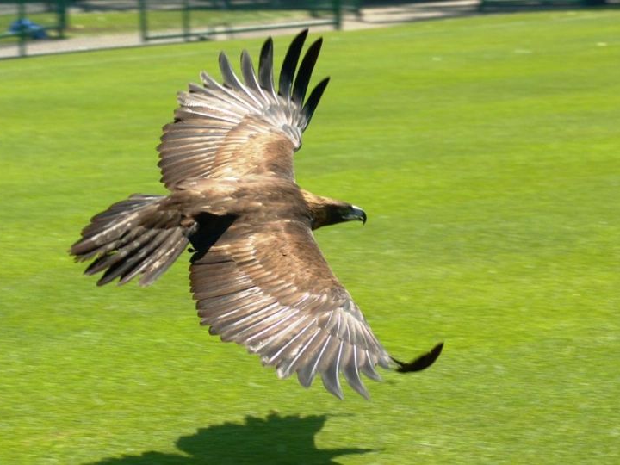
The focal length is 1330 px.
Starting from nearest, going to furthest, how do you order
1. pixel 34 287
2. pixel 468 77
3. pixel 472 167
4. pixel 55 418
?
1. pixel 55 418
2. pixel 34 287
3. pixel 472 167
4. pixel 468 77

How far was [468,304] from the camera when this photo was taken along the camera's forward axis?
7.79 m

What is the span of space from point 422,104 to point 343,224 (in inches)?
239

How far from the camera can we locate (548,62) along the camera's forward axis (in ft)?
64.8

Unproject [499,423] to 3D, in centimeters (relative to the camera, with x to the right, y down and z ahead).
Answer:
(85, 85, 593)

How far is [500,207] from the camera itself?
10307mm

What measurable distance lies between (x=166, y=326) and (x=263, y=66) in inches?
77.7

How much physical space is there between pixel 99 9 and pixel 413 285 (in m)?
21.3

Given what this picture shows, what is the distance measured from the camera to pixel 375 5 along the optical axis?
3643 centimetres

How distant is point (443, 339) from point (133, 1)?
22605 mm

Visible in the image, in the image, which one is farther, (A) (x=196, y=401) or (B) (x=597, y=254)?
(B) (x=597, y=254)

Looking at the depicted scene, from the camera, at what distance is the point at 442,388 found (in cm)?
638

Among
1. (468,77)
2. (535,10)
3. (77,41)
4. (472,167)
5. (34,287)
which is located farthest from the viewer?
(535,10)

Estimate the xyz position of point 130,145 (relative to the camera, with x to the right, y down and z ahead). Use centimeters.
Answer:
(-178, -87, 1326)

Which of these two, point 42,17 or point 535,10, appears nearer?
point 42,17

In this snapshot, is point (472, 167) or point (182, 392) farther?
point (472, 167)

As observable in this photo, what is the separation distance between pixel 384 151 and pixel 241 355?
6097mm

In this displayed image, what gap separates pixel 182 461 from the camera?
18.2 ft

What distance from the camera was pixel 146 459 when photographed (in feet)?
18.3

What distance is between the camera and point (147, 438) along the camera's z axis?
5.80m

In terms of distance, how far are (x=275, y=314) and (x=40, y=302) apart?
280 centimetres

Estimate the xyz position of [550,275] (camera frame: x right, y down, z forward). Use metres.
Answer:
(1.52, 0.28, 8.40)

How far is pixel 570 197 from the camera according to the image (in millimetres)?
10580
